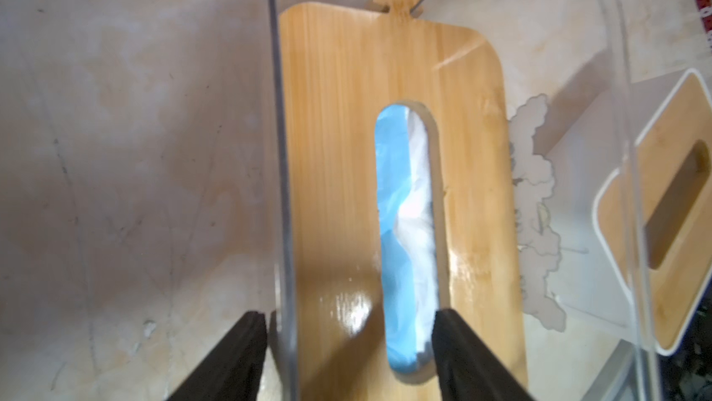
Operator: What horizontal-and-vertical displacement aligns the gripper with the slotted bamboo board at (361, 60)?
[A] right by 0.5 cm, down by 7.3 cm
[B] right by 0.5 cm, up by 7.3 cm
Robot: B
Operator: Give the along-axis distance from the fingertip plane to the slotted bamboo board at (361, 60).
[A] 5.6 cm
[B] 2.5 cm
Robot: A
